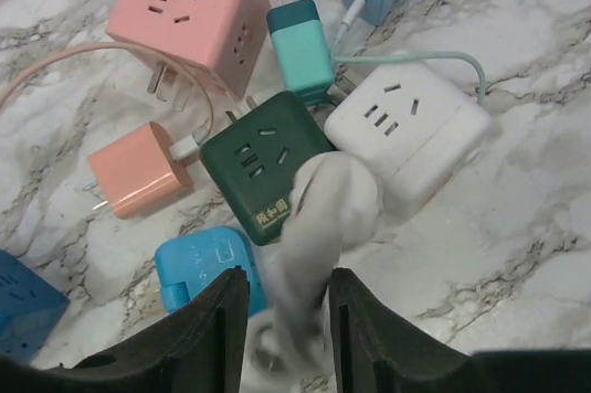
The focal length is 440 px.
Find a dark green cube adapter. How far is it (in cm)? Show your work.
Position in the image: (253, 159)
Endpoints: (226, 199), (323, 133)
Size in pixels = √((323 − 226)² + (199 − 133)²) = 117 px
Physical size ≈ 5.5 cm
Distance = focal length × physical size / size in pixels = 440 × 5.5 / 117 = 20.7 cm
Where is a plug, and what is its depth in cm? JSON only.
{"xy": [197, 9], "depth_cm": 20.4}
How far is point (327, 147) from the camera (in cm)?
20.5
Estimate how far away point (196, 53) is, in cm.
20.5
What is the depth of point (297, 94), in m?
0.222
